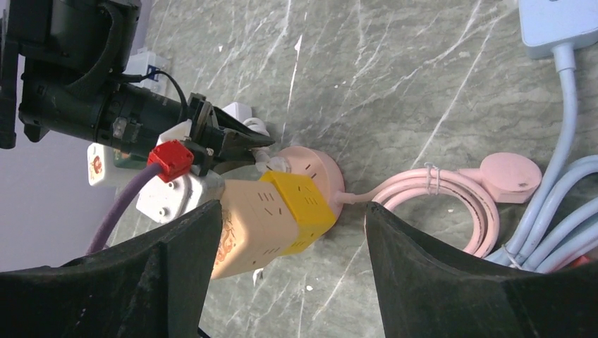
Input: How far forward is the yellow cube adapter at (300, 193), measured from the fingertips along where the gripper points (centimetres)?
Output: 8.3 centimetres.
